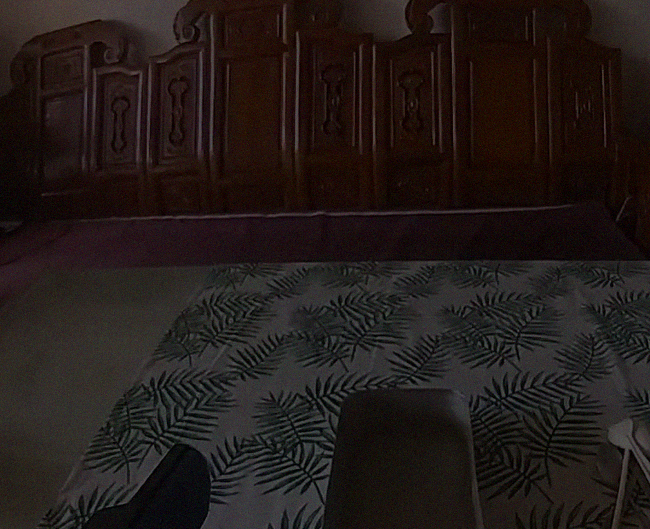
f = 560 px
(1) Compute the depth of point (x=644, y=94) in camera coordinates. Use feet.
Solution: 4.5
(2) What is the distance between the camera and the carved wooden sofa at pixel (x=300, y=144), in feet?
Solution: 5.1
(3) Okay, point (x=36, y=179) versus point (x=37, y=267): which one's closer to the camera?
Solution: point (x=37, y=267)
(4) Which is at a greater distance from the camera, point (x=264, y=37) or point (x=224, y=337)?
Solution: point (x=264, y=37)
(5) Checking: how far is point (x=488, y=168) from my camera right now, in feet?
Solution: 4.8
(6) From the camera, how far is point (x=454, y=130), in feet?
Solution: 4.8
